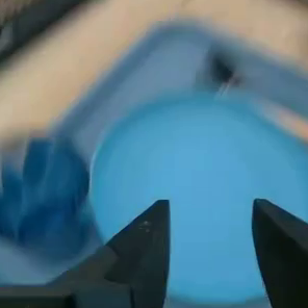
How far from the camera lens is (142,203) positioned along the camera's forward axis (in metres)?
0.351

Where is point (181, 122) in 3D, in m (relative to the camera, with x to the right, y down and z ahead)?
(0.035, -0.039, 0.414)

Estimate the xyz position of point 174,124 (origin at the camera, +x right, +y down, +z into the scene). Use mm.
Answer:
(26, -36, 411)

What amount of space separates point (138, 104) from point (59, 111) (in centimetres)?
9.9

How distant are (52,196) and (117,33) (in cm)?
33.5

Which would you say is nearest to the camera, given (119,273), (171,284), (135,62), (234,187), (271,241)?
(119,273)

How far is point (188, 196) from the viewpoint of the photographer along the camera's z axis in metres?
0.362

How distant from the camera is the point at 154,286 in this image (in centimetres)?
7.8

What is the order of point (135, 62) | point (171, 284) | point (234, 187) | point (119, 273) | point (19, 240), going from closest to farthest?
point (119, 273), point (19, 240), point (171, 284), point (234, 187), point (135, 62)

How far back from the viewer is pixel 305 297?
0.068 metres

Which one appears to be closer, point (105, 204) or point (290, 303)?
point (290, 303)

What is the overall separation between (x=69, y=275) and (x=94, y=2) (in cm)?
55.5

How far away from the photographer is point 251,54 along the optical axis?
50.0 cm

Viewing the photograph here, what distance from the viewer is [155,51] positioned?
49.6 centimetres

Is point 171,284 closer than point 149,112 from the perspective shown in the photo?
Yes

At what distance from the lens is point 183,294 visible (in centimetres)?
29.8

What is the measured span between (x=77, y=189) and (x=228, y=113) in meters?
0.237

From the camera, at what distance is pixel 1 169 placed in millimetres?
256

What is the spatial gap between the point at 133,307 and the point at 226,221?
0.987 feet

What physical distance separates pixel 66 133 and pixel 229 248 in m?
0.223

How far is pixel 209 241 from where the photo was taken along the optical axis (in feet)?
1.091

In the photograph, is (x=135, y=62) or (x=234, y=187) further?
(x=135, y=62)

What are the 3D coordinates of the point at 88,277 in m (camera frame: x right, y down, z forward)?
(-0.012, 0.022, 0.061)
